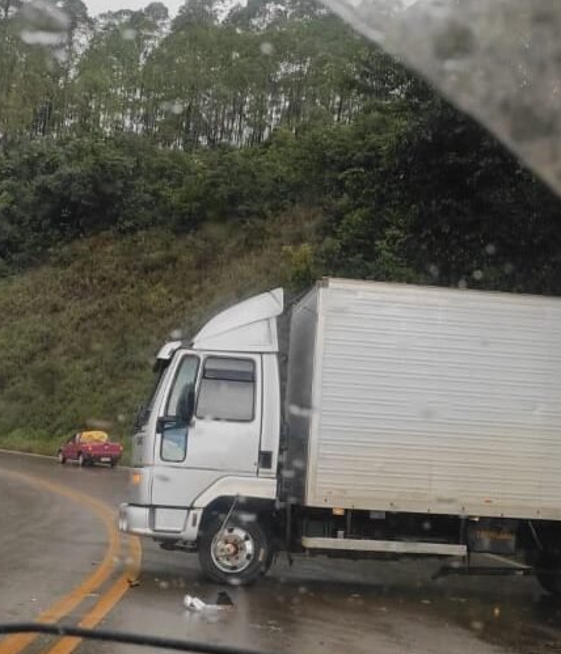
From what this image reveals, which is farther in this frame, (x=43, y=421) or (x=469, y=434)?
(x=43, y=421)

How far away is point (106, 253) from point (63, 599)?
25.5 meters

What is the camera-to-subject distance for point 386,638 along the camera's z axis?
8026mm

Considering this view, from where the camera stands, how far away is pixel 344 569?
41.7 ft

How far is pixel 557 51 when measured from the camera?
25.7ft

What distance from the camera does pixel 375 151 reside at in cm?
1457

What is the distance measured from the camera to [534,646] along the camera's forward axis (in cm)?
817

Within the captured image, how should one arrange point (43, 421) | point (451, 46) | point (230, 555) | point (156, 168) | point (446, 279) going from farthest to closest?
1. point (43, 421)
2. point (156, 168)
3. point (446, 279)
4. point (230, 555)
5. point (451, 46)

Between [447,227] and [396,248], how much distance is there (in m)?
0.83

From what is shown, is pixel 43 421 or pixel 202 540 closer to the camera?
pixel 202 540

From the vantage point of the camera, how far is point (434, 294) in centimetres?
1096

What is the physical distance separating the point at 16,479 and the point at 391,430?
12431mm

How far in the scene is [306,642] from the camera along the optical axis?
7699 millimetres

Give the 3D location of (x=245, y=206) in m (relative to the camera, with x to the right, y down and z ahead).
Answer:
(-0.73, -2.54, 24.61)

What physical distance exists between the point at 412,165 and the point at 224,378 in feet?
12.9

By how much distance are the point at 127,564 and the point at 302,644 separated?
4123 millimetres

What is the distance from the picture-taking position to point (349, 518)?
11000mm

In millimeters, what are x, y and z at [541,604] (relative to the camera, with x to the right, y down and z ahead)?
(2558, 2718, 11255)

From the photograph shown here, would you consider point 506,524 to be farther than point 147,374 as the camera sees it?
No

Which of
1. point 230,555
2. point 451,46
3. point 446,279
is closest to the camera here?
point 451,46

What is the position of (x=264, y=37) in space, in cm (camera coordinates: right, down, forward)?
(-16, -295, 1194)

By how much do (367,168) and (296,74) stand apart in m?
1.48

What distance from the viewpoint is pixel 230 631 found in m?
8.21
